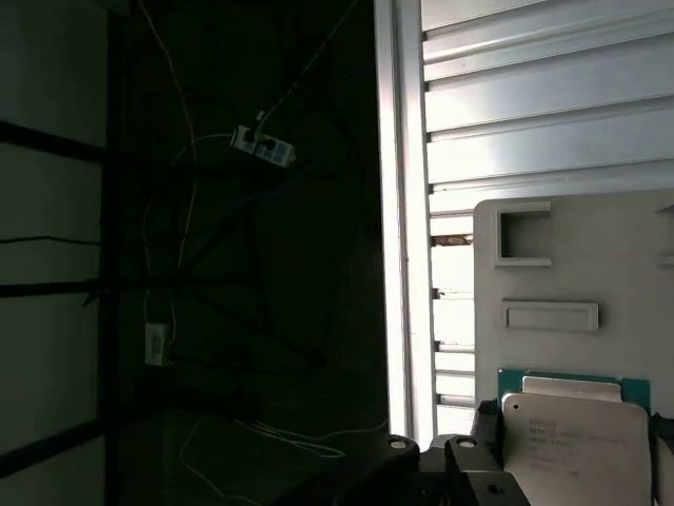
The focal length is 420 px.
nearest pick (the cpu at (x=574, y=432), the spot at (x=288, y=447)) = the cpu at (x=574, y=432)
the pale grey plastic tray at (x=611, y=265) z distance from camera = 0.201 m
closer one (the spot at (x=630, y=149), the spot at (x=76, y=199)) = the spot at (x=630, y=149)
